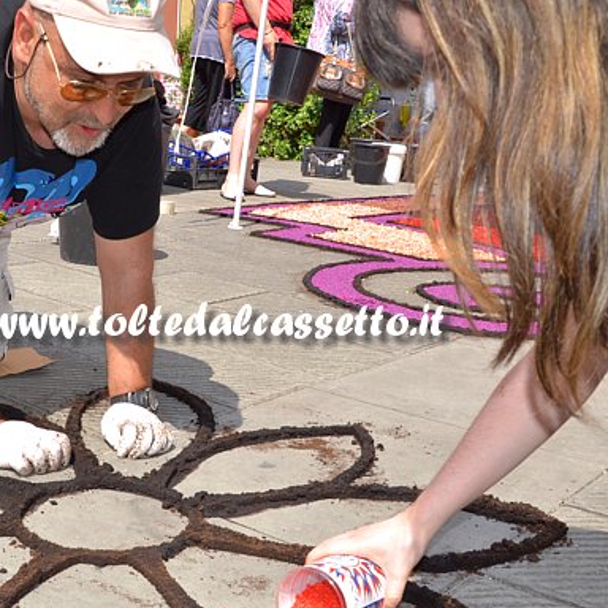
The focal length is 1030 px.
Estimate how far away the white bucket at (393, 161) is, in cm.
906.2
